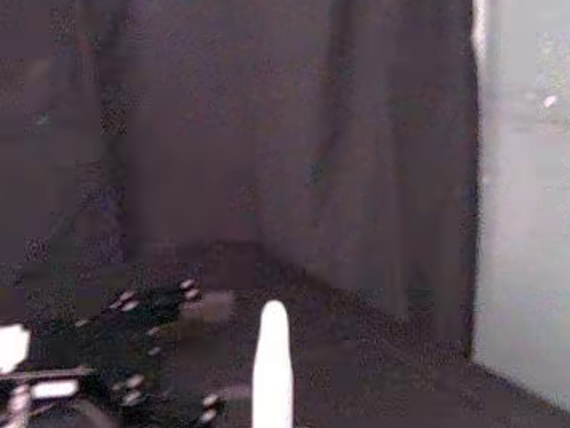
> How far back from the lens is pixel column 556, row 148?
80.2 cm
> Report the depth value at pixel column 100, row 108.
76.5 cm
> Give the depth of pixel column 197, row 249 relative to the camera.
87.2 cm
